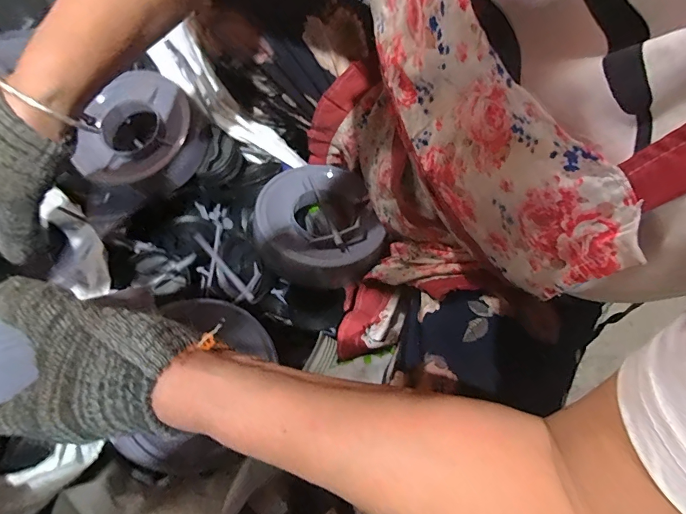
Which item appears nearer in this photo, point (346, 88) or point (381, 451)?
point (381, 451)

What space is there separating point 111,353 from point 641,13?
0.862 ft

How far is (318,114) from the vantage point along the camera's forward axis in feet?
1.59

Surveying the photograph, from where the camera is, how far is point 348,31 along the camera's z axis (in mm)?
438

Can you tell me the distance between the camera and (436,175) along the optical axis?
0.26 m

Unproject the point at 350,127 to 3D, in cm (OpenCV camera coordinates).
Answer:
(0.9, -15.2, 47.6)

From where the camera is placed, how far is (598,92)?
0.513ft

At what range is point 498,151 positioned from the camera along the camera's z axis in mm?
203

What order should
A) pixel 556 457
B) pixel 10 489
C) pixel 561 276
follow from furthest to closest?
1. pixel 10 489
2. pixel 561 276
3. pixel 556 457

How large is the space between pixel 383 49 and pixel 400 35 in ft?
0.11

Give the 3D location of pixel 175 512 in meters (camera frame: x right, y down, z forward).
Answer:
(-0.150, 0.230, 0.369)

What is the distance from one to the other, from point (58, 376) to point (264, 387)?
0.10 m

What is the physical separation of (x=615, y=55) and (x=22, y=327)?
0.943 feet

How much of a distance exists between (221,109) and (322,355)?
1.116 feet

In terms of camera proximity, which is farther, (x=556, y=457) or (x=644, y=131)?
(x=556, y=457)

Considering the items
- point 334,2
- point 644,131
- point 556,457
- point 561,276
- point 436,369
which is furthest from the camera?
point 334,2

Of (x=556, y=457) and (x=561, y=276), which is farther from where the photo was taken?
(x=561, y=276)

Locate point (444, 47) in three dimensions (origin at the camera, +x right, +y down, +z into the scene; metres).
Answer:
(0.048, -0.099, 0.188)

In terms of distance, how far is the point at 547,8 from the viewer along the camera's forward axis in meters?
0.17

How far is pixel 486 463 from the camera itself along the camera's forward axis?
195mm

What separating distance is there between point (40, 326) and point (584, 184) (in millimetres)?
258

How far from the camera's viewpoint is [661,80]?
13.6 cm

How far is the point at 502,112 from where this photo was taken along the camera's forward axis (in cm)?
19.5
